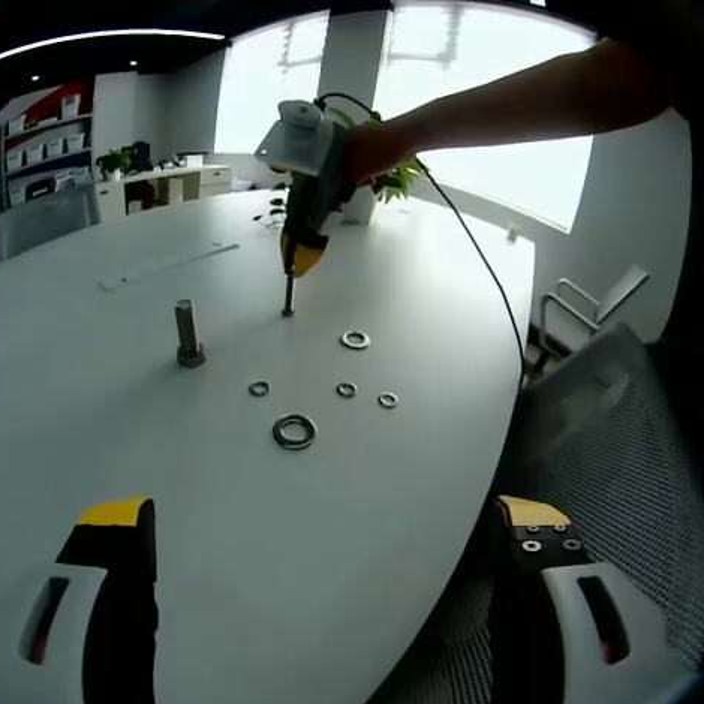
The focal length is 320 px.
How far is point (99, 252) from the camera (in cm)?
58.0
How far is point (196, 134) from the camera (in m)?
3.493
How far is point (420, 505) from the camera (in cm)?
21.5
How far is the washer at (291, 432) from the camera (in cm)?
26.7
